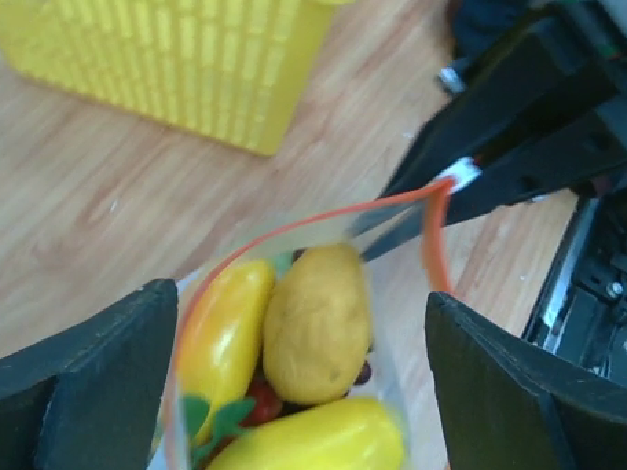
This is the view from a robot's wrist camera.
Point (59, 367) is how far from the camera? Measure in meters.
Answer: Roughly 0.085 meters.
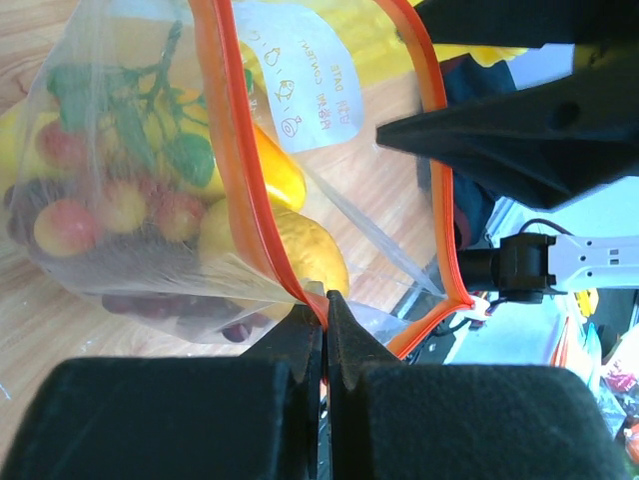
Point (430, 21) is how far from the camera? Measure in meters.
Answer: Roughly 0.168 meters.
